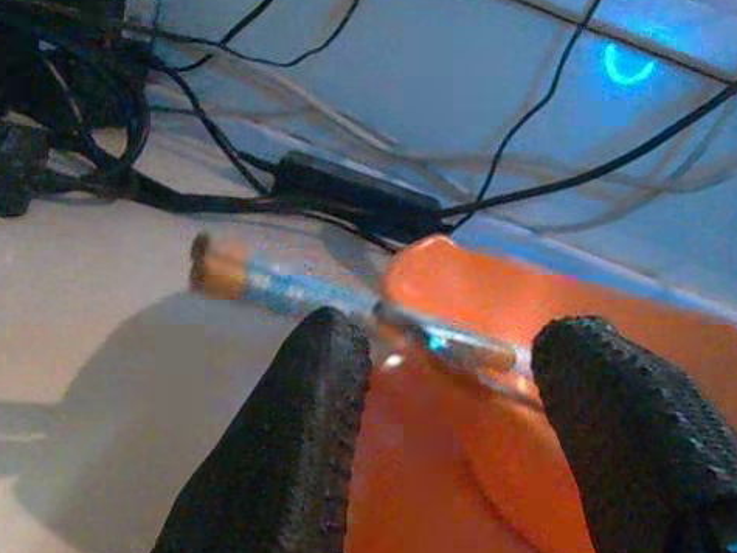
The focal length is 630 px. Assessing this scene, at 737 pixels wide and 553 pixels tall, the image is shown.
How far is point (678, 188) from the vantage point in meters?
0.481

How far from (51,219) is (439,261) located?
19.3 centimetres

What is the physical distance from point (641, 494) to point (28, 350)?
0.209 metres

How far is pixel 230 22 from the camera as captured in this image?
51.5 centimetres

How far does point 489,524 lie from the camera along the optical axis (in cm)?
18.3

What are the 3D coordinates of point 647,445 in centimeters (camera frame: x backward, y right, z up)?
(-6.7, 3.1, -1.9)

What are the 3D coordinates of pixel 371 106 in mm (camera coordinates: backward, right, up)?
(-513, 3, 136)

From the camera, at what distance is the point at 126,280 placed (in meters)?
0.283

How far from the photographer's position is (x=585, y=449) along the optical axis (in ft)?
0.266

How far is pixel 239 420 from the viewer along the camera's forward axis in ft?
0.248

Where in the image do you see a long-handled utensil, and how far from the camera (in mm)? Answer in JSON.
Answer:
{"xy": [266, 280], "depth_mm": 99}

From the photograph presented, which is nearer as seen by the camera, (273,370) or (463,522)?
(273,370)

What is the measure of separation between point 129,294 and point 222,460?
0.221 metres

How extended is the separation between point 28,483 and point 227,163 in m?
0.356

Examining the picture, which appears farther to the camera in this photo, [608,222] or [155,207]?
[608,222]

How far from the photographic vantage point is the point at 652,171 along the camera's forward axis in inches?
18.90

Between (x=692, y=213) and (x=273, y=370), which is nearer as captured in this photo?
(x=273, y=370)

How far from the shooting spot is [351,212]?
1.523 feet
